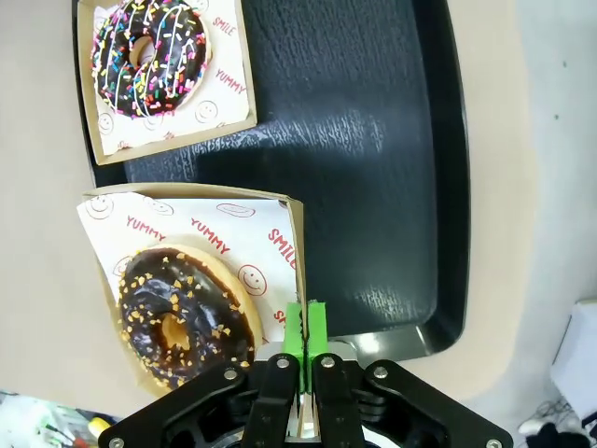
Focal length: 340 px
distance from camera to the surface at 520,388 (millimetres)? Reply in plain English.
The distance between the lens and the surface at 520,388 is 1442 millimetres.
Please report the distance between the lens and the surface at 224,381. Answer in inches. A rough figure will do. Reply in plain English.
The camera sees the surface at 224,381 at a depth of 4 inches.
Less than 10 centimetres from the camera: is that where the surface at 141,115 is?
No
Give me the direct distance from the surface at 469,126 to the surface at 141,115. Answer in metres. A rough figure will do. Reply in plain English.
Taking depth into account, the surface at 469,126 and the surface at 141,115 are 0.25 metres apart.
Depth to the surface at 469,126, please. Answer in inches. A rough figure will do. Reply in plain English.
The surface at 469,126 appears at a camera distance of 9 inches.
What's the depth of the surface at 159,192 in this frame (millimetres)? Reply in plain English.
The surface at 159,192 has a depth from the camera of 148 millimetres.
